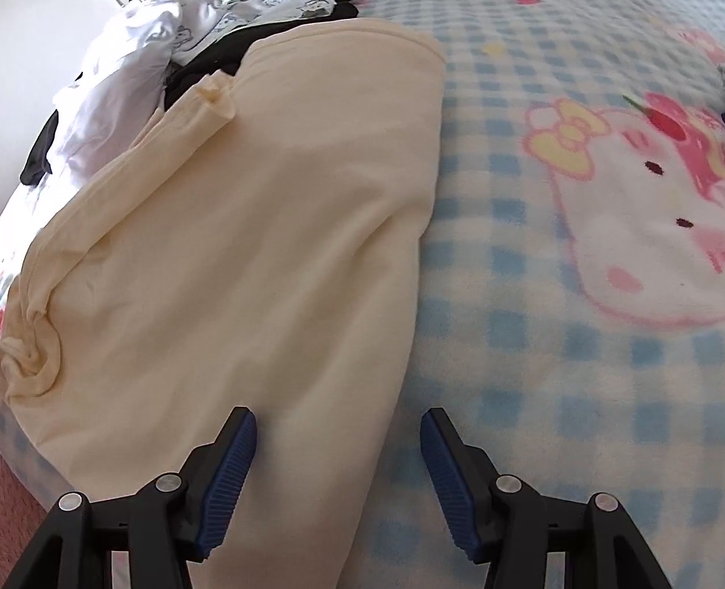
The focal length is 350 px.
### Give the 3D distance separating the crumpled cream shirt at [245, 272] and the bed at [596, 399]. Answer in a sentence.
The crumpled cream shirt at [245, 272] and the bed at [596, 399] sit about 14.3 centimeters from each other.

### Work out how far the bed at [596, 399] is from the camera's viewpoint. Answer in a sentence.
The z-distance from the camera to the bed at [596, 399] is 10.0 centimeters.

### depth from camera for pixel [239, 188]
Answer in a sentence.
The picture puts pixel [239, 188] at a depth of 14.2 centimeters.

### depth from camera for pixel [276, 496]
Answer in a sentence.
Seen from the camera, pixel [276, 496] lies at a depth of 10.1 centimeters.

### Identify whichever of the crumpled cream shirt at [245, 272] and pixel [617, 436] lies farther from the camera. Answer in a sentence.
Comparing pixel [617, 436] and the crumpled cream shirt at [245, 272], the more distant object is the crumpled cream shirt at [245, 272].

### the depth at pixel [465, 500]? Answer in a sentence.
The depth at pixel [465, 500] is 7.1 centimeters.

